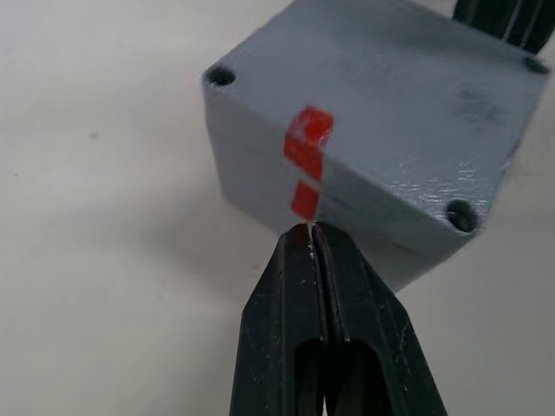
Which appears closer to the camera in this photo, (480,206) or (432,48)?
(480,206)

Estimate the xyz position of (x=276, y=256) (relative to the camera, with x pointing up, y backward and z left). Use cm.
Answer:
(-1.2, -8.0, 0.0)

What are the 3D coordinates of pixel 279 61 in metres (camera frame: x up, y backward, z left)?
(0.040, -0.093, -0.001)

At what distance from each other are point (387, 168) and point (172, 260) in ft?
0.269

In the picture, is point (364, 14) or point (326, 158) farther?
point (364, 14)

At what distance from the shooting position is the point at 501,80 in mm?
97

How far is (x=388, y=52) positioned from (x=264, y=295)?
0.079m

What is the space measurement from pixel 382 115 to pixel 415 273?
41 millimetres

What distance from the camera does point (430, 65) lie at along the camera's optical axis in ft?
0.321

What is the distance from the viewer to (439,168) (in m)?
0.077

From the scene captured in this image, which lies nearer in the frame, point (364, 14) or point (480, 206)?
point (480, 206)

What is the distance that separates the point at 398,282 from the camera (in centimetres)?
9.6

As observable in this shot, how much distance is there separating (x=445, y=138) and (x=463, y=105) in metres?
0.015

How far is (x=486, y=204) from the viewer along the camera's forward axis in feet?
0.242

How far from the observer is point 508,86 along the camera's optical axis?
0.316ft

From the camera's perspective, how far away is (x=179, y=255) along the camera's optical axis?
122 mm

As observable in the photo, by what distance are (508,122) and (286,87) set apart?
2.35 inches

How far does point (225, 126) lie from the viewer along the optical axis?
0.308 ft

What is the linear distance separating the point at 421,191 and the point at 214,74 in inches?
2.32

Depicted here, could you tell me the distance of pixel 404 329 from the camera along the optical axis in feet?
0.195

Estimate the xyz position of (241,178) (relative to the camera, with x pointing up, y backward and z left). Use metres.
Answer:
(0.009, -0.110, 0.012)
